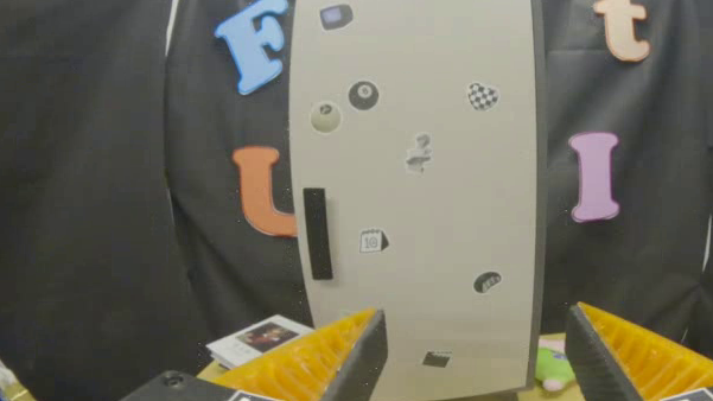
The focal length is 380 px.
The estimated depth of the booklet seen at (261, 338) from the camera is 91.8cm.
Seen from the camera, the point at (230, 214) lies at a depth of 118.3cm.
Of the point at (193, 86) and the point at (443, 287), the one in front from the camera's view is the point at (443, 287).
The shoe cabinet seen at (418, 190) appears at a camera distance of 55.1cm.
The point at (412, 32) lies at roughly 50.6cm from the camera.
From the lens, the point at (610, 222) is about 100.2cm away.
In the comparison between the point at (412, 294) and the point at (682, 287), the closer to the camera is the point at (412, 294).
